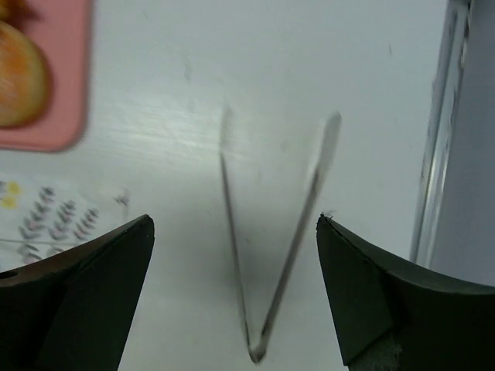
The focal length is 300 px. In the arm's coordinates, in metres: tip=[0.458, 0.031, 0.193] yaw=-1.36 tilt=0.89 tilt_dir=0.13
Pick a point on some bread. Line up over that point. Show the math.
Bread: at (25, 76)
Where the gripper would land: (224, 205)
Offset right in the image ≈ -0.179 m
Offset up in the image ≈ 0.115 m
Image right, in the arm's axes = (cos(yaw), sin(yaw)) = (cos(-1.36), sin(-1.36)) = (0.209, -0.978)
Image up, in the arm's axes = (-sin(yaw), cos(yaw)) = (0.978, 0.209)
Move = offset right × image right + offset up × image up = -0.179 × (0.209, -0.978) + 0.115 × (0.978, 0.209) = (0.075, 0.199) m
New position = tip + move = (0.458, 0.031) + (0.075, 0.199) = (0.533, 0.230) m
Length of the move = √(0.075² + 0.199²) = 0.213 m
Lined up to begin with (within 0.02 m)? 0.213 ≥ 0.02, so no
